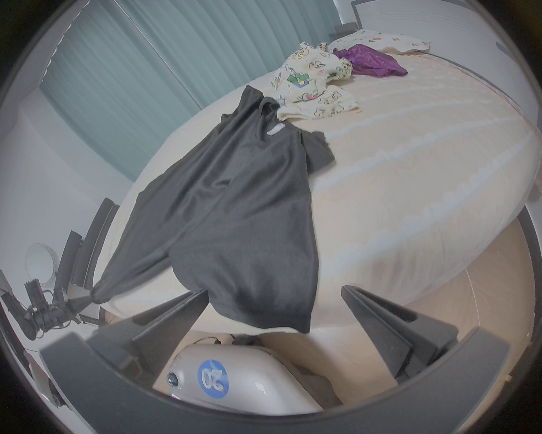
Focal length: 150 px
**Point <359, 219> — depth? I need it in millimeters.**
110 millimeters.

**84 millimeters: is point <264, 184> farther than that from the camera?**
Yes.

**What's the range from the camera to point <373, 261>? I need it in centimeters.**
9.5 centimeters.

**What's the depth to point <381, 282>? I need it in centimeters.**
9.1 centimeters.

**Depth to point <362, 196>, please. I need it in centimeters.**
11.8 centimeters.

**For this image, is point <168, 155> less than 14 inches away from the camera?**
No.

